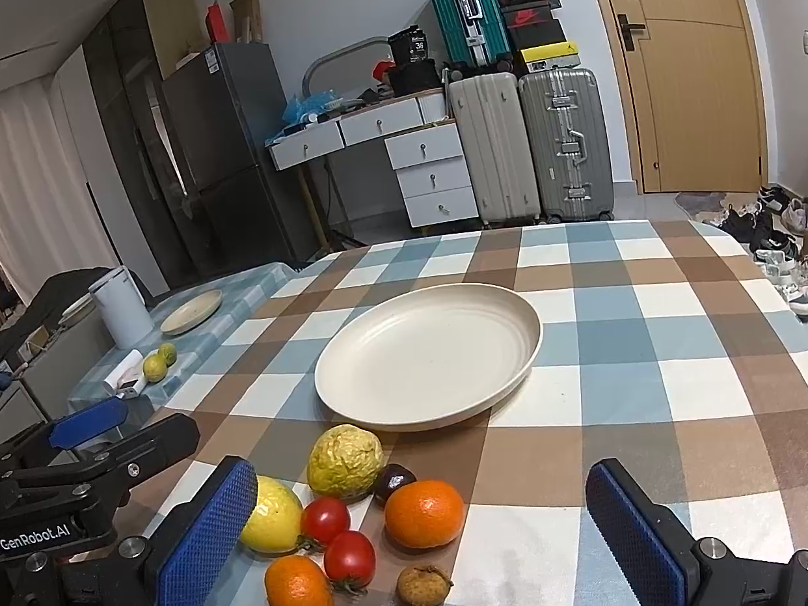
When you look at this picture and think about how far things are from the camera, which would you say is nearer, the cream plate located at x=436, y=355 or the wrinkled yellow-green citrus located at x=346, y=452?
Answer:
The wrinkled yellow-green citrus.
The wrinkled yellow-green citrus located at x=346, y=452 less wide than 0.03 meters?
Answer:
No.
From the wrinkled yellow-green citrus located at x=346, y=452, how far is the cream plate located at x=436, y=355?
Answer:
0.151 meters.
